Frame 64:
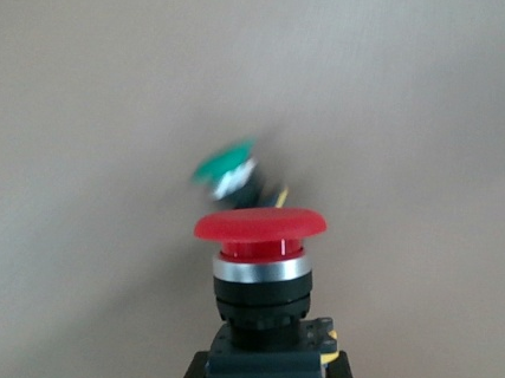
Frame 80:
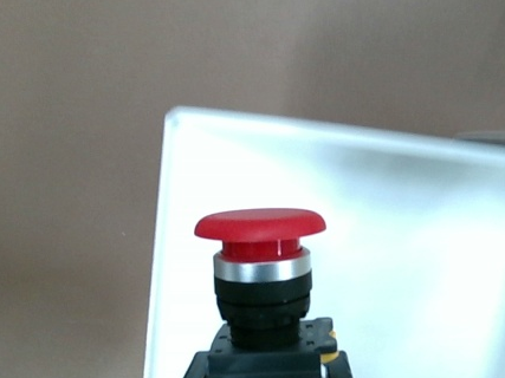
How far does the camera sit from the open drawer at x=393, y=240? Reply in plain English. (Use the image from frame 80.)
In camera coordinates, the open drawer at x=393, y=240 has a depth of 32.0 cm.
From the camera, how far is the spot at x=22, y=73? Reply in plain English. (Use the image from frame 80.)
The z-distance from the camera to the spot at x=22, y=73 is 41.5 cm.
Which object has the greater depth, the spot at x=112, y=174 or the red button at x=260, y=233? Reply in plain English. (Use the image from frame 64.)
Comparing how far the spot at x=112, y=174 and the red button at x=260, y=233 are from the camera, the farther is the spot at x=112, y=174.
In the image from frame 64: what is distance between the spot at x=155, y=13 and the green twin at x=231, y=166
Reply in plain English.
The vector from the spot at x=155, y=13 to the green twin at x=231, y=166 has a length of 10.5 cm.
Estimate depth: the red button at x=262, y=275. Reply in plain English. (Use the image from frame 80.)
Measured from the camera, the red button at x=262, y=275 is 13.7 cm away.
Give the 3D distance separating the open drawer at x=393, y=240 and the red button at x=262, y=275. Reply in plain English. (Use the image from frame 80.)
The segment joining the open drawer at x=393, y=240 and the red button at x=262, y=275 has a length of 20.8 cm.
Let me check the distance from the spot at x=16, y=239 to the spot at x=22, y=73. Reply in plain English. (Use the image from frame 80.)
The vector from the spot at x=16, y=239 to the spot at x=22, y=73 has a length of 14.7 cm.
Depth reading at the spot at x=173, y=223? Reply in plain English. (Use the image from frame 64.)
The estimated depth of the spot at x=173, y=223 from the camera is 31.5 cm.
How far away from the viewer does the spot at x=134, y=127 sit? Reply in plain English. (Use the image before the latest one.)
The spot at x=134, y=127 lies at roughly 30.5 cm from the camera.
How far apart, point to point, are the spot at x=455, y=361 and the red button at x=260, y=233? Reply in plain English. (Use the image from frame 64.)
The distance separating the spot at x=455, y=361 and the red button at x=260, y=233 is roughly 25.8 cm.
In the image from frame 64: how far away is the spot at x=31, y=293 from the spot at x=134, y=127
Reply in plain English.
The distance of the spot at x=134, y=127 from the spot at x=31, y=293 is about 13.9 cm.
